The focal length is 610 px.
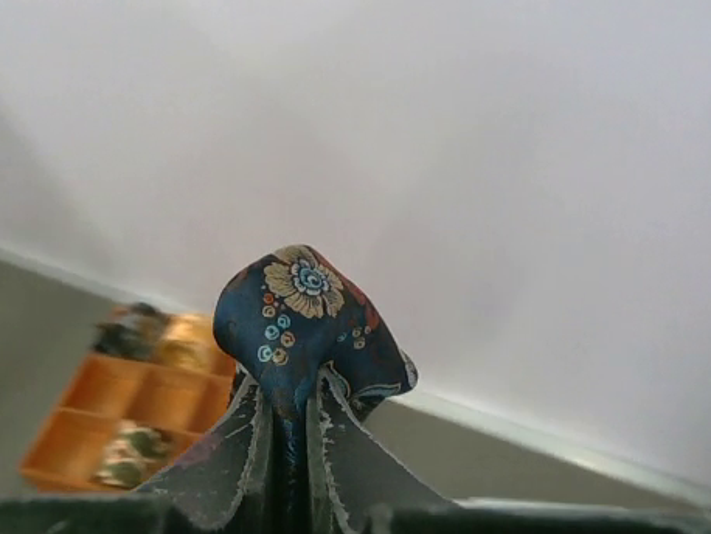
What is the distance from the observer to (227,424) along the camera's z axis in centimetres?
10.1

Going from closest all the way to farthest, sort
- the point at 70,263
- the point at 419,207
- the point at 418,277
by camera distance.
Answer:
the point at 419,207
the point at 418,277
the point at 70,263

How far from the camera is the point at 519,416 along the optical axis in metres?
0.761

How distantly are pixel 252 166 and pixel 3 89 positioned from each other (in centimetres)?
36.8

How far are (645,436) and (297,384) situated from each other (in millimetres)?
681

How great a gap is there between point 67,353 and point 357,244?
0.464 m

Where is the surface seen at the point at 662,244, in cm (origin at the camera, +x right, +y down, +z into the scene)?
(25.8, -1.8, 53.1)

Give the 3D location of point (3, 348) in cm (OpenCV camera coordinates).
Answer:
(-51.1, 11.8, 84.0)

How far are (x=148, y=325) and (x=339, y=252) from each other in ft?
0.961

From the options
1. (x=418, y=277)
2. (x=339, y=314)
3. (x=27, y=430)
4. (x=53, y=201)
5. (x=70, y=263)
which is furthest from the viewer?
(x=70, y=263)

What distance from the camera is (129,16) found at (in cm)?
60.0

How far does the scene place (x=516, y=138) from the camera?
523mm

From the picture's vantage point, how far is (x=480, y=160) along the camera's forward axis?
21.62 inches

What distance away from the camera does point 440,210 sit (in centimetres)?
60.3

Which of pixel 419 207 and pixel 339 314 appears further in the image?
pixel 419 207

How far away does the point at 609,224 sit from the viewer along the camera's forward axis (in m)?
0.539

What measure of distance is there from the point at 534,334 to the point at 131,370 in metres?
0.501

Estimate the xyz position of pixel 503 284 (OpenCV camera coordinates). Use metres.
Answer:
(0.150, 0.019, 0.634)

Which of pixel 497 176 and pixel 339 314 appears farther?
pixel 497 176

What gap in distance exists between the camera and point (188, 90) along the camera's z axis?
63.3 centimetres

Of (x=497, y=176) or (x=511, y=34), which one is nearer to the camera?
(x=511, y=34)

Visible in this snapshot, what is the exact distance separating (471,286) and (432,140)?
6.85 inches

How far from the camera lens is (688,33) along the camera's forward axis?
42.5 centimetres
